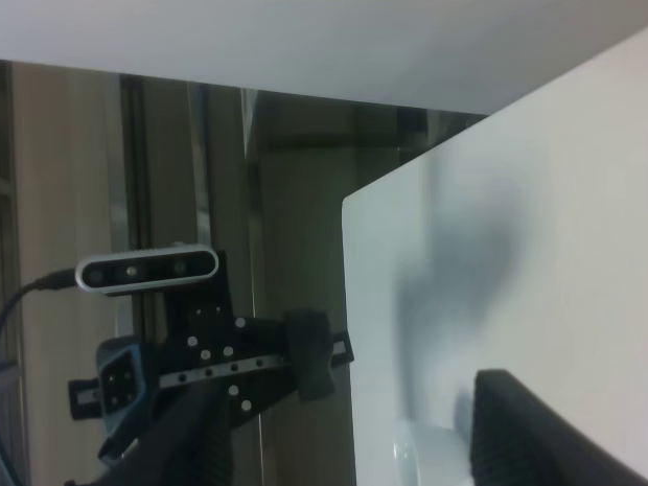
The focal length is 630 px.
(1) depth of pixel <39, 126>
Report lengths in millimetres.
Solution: Looks like 1314 millimetres.
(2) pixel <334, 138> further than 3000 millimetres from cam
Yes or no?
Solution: no
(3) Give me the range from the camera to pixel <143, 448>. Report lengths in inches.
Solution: The camera is 3.7 inches from pixel <143, 448>.
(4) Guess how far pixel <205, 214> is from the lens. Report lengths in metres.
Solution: Estimated at 1.356 metres.
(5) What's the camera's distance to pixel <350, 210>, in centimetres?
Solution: The camera is 69.2 centimetres from pixel <350, 210>.
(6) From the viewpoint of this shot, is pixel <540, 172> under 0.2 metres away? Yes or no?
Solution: no
